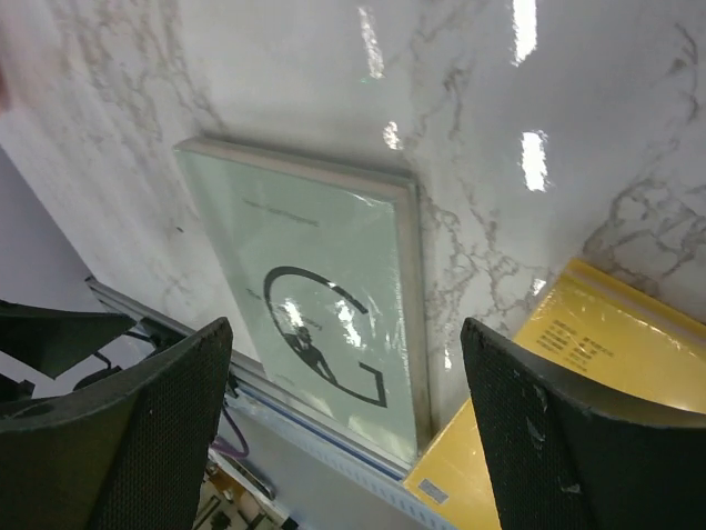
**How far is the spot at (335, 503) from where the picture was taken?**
56.0 cm

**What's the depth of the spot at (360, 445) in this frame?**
38.9 cm

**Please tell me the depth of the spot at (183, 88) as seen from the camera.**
24.0 cm

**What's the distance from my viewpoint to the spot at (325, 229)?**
20.2 cm

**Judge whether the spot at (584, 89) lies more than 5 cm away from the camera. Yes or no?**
Yes

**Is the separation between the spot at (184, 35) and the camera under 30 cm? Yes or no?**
Yes

